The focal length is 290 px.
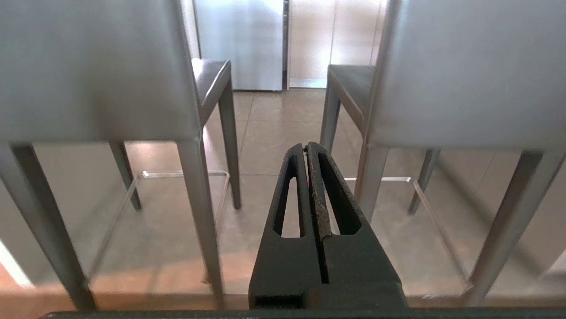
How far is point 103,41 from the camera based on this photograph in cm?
39.8

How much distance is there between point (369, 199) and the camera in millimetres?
565

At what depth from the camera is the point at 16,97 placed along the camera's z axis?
0.429m

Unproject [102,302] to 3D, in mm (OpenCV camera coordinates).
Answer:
(-520, 403, 798)

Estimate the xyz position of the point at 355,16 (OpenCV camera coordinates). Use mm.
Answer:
(505, -1051, 2079)

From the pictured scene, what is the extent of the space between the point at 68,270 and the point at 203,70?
58.0 cm

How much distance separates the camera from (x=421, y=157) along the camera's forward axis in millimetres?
1506

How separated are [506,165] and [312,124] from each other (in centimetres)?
105.7

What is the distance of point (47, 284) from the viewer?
32.72 inches

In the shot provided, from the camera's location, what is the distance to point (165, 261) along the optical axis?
918 mm

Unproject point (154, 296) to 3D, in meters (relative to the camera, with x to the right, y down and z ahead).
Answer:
(-0.378, 0.391, 0.816)

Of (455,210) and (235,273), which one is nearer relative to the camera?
(235,273)

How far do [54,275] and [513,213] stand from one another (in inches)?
48.65

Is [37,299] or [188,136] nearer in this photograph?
[188,136]

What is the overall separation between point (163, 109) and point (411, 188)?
1.148 metres

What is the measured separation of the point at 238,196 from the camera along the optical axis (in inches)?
43.03

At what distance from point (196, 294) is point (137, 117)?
0.587m

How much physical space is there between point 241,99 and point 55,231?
165.3 centimetres

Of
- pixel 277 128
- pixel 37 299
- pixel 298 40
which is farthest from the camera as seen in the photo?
pixel 298 40

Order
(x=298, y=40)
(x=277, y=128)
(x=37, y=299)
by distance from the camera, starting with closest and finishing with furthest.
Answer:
(x=37, y=299) < (x=277, y=128) < (x=298, y=40)

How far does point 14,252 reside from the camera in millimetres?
765

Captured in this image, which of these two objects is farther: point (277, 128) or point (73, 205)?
point (277, 128)

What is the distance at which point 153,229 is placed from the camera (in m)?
1.031
